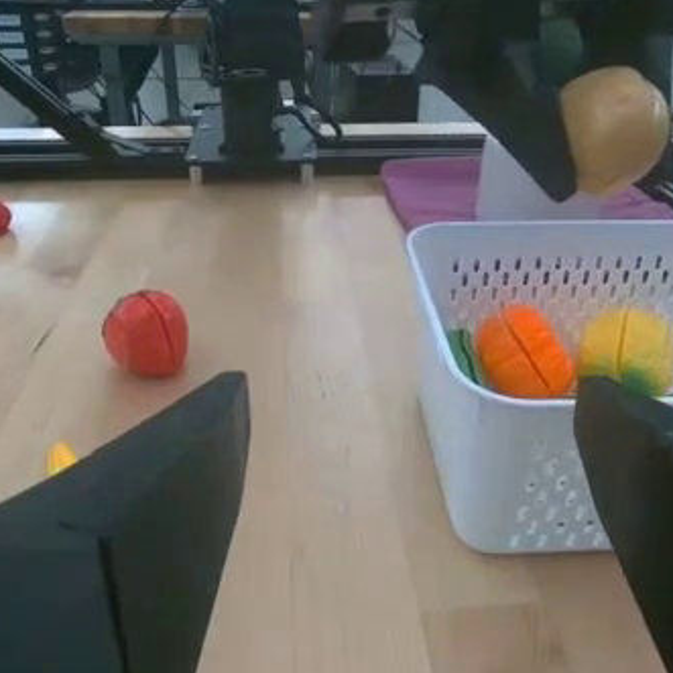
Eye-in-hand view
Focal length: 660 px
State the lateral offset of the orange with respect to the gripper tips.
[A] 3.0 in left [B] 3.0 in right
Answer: B
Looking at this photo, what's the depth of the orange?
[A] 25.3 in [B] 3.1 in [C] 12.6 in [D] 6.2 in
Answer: C
